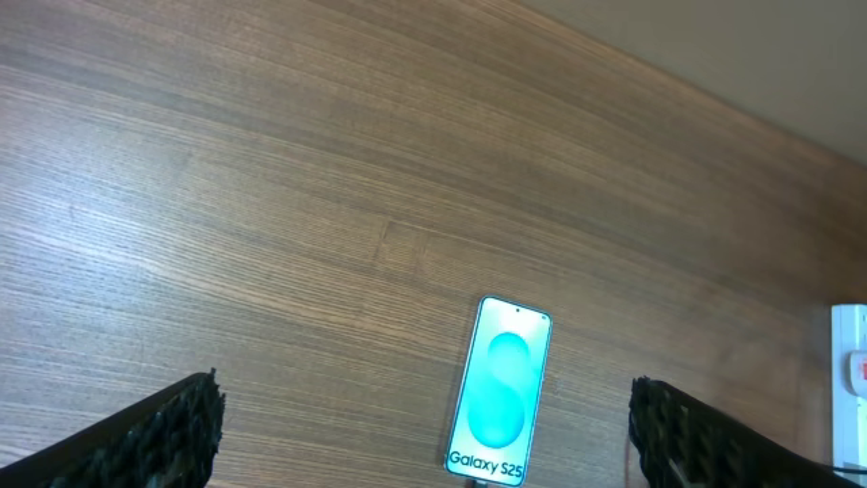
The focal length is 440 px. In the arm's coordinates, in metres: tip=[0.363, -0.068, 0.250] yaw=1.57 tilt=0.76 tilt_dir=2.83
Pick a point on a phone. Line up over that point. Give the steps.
Phone: at (500, 391)
Spot straight below the gripper: (336, 369)
Error right in the image ≈ 0.137 m
Error up in the image ≈ -0.016 m
Image right, in the arm's axes = (cos(yaw), sin(yaw)) = (cos(1.57), sin(1.57)) = (0.001, 1.000)
Image up, in the arm's axes = (-sin(yaw), cos(yaw)) = (-1.000, 0.001)
Move = error right × image right + error up × image up = 0.137 × (0.001, 1.000) + (-0.016) × (-1.000, 0.001) = (0.016, 0.137) m
New position = tip + move = (0.363, -0.068) + (0.016, 0.137) = (0.379, 0.069) m
Length of the move = √(0.016² + 0.137²) = 0.138 m
Lined up before the move (within 0.02 m)? 0.138 ≥ 0.02, so no
